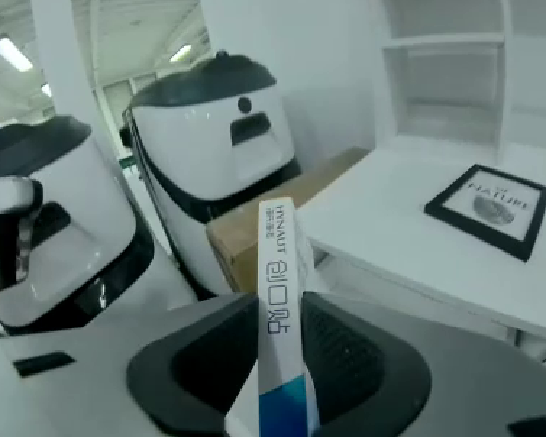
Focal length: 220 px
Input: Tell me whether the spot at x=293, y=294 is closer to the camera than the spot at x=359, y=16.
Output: Yep.
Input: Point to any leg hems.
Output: Not found.
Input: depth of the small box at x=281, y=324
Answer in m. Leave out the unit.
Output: 0.108
